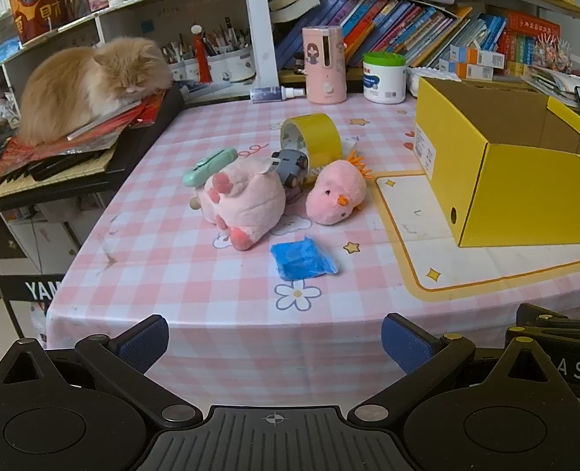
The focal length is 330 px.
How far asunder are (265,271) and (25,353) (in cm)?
24.9

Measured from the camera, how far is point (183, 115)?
0.687m

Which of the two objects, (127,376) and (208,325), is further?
(208,325)

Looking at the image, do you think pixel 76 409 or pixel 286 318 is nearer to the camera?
pixel 76 409

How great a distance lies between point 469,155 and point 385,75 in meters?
0.410

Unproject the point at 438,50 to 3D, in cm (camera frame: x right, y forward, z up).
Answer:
(39.0, 69.5, 47.7)

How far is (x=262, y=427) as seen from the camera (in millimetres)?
56

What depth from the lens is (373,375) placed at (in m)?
0.302

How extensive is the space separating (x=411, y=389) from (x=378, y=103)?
672 millimetres

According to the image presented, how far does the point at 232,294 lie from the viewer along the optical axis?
293mm

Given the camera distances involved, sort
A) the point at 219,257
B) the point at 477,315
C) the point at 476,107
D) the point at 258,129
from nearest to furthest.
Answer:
the point at 477,315 → the point at 219,257 → the point at 476,107 → the point at 258,129

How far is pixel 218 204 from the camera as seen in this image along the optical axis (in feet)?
1.052

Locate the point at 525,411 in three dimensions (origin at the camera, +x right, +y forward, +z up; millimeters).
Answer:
(53, 51, -38)

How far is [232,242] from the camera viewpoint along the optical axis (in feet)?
1.079

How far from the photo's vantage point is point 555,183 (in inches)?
9.57

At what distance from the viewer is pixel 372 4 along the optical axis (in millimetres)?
639

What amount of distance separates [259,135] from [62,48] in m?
0.937

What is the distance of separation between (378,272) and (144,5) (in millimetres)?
1015

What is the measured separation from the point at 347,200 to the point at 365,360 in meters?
0.158

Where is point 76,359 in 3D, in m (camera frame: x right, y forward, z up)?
(-0.062, 0.077, -0.037)

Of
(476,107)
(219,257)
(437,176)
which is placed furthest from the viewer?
(476,107)

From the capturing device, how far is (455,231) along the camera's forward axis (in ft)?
1.040
